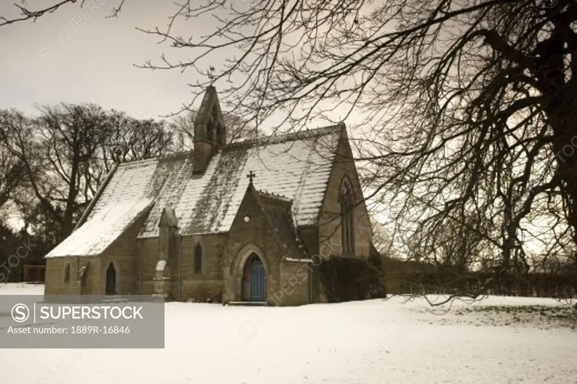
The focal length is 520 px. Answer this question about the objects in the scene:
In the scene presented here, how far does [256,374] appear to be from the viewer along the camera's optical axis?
29.0 feet

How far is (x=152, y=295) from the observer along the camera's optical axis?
28672 mm

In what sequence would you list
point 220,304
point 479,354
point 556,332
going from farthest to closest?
point 220,304, point 556,332, point 479,354

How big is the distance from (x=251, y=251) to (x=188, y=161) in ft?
37.9

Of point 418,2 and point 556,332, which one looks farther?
point 556,332

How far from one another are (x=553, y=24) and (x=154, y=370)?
27.8ft

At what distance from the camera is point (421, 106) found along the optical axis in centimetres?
783

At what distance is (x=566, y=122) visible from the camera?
22.5ft

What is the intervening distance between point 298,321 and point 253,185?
10.6 meters

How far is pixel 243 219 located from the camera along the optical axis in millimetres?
25328

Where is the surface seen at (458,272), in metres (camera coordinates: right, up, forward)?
(2.40, -1.14, 7.34)

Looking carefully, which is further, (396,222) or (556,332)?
(556,332)

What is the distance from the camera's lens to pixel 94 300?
2848cm

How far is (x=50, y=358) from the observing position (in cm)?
1040

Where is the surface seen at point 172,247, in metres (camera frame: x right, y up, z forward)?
(-6.59, -3.17, 29.53)

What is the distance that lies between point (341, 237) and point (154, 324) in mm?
13835

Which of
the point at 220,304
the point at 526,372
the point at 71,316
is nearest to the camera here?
the point at 526,372

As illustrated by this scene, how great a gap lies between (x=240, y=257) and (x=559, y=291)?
61.3 ft

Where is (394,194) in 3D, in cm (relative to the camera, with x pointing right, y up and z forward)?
(143, -3, 697)

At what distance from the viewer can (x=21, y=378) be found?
28.2ft

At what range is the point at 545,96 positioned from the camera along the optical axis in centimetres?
669

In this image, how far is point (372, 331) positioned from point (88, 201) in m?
39.4

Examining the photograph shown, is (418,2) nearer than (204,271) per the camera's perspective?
Yes
